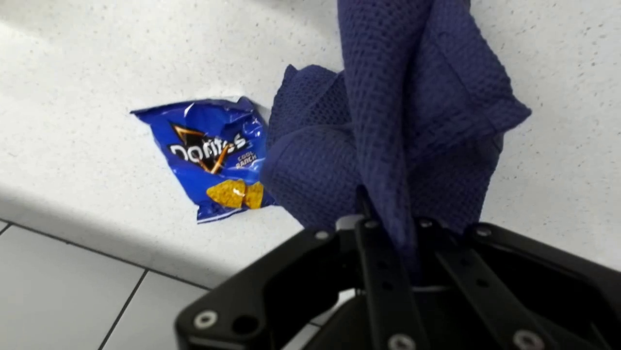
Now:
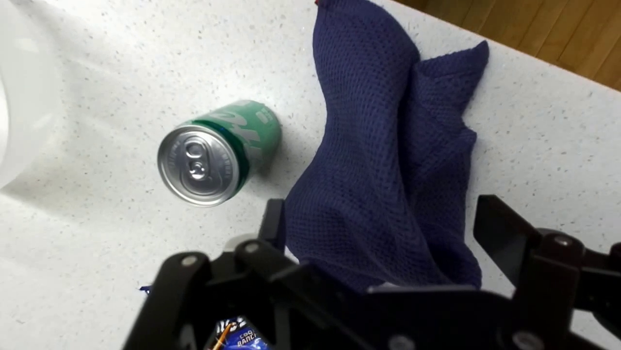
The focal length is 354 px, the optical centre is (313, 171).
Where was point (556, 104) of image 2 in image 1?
out of view
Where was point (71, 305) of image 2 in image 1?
[60, 135]
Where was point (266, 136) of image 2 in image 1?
out of view
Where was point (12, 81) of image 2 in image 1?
out of view
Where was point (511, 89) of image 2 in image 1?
out of view
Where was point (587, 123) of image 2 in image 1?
out of view
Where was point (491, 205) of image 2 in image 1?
on the gripper
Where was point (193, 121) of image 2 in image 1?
out of view
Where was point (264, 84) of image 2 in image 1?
out of view
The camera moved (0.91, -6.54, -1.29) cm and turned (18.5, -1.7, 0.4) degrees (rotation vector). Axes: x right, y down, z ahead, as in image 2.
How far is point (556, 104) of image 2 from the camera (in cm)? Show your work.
Same point in image 1: out of view, so can't triangulate
Depth by eye: about 27.6 cm
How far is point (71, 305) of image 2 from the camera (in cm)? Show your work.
Same point in image 1: (60, 135)
Lens distortion: small
With the camera's turn undone = (60, 135) rotated by (-18.5, 1.7, -0.4) degrees = (71, 252)
Shift in y = 252 - 305 = -53 px
Pixels from centre = 252 - 171 = 81 px
Depth = (focal length * move down - pixels from centre * move ahead) / shift = (354 * (-6.54) - 81 * (-1.29)) / (-53) = (-2315.16 - (-104.49)) / (-53) = -2210.67 / (-53) = 41.7 cm
